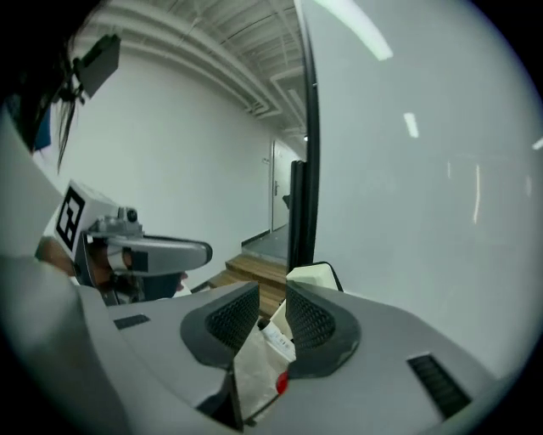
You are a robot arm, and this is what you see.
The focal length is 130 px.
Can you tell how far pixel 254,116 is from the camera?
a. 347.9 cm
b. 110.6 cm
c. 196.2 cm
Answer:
c
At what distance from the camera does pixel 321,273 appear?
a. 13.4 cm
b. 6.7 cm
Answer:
a
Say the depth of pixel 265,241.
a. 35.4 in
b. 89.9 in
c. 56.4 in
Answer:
b
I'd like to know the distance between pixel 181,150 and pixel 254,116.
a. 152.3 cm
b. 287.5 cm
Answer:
a
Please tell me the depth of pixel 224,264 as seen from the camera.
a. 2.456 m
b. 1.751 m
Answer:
b
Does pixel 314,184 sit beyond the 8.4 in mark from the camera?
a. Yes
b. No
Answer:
b
